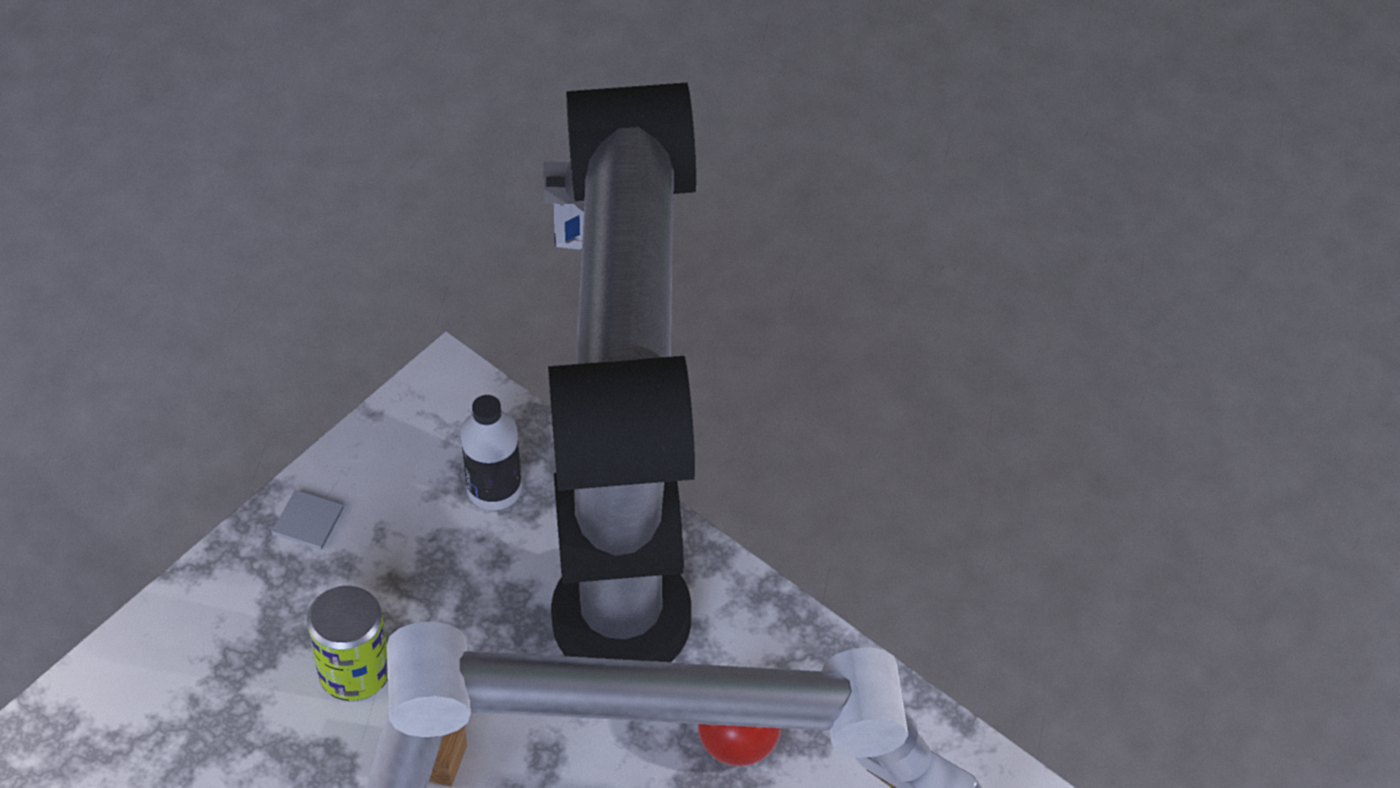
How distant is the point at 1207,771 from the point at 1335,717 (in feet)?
0.63

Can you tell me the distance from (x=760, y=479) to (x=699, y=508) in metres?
0.10

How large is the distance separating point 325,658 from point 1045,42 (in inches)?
77.97

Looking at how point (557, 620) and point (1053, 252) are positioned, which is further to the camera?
point (1053, 252)

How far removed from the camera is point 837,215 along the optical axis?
419.3 cm

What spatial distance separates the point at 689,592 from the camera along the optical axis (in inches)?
115.62

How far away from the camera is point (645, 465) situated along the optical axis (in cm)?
244.9

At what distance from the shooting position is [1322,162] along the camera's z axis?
4257 millimetres

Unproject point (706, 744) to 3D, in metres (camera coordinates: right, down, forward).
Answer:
(0.006, 0.346, 2.818)

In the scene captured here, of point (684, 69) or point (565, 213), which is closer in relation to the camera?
point (565, 213)

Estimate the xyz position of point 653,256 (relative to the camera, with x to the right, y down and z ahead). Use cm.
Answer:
(-4.3, -12.6, 261.2)

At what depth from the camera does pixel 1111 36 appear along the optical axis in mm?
4408

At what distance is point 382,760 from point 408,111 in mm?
1987

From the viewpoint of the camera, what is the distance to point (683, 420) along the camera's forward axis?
2435mm

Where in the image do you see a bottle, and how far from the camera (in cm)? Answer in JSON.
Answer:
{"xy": [491, 455], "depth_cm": 295.4}

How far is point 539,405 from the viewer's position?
3.12 m

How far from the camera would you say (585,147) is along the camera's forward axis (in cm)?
275.1

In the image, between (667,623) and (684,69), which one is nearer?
(667,623)
